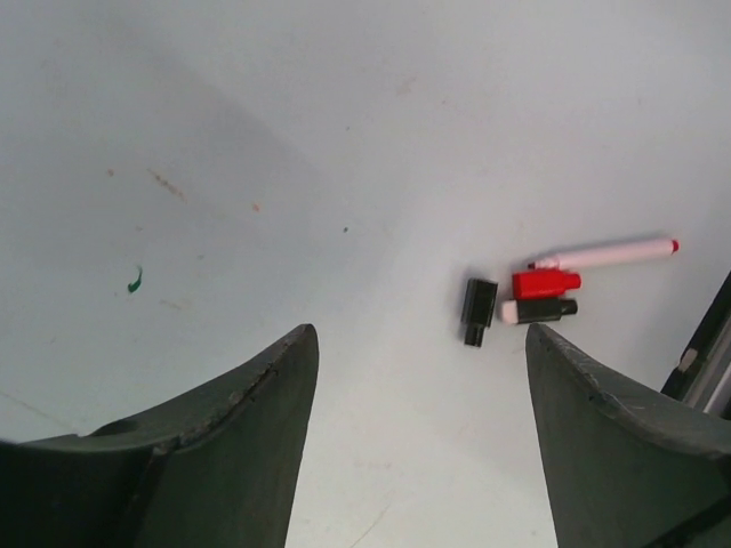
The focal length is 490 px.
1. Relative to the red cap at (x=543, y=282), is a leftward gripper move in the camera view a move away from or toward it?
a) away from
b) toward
a
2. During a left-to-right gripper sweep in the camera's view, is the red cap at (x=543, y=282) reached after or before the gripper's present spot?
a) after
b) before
a
